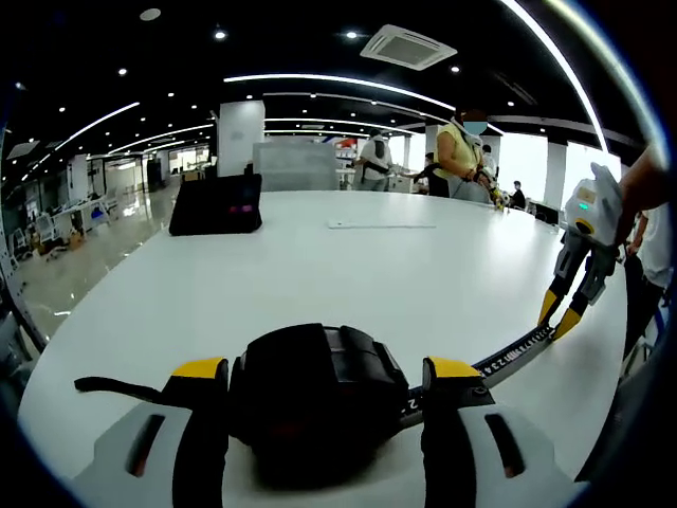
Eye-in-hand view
(1) Distance of the case at (x=317, y=387) from camera < 10 cm?
Solution: yes
(2) What distance separates the surface at (x=154, y=235) from the camera?
Solution: 45.0 cm
(3) Range to the surface at (x=169, y=351)?
Solution: 15.6 cm
(4) dist the surface at (x=154, y=235) to the case at (x=317, y=387)?
Solution: 61.1 cm
(5) Between the surface at (x=143, y=265) and the surface at (x=235, y=129), which is at greater depth?
Solution: the surface at (x=235, y=129)
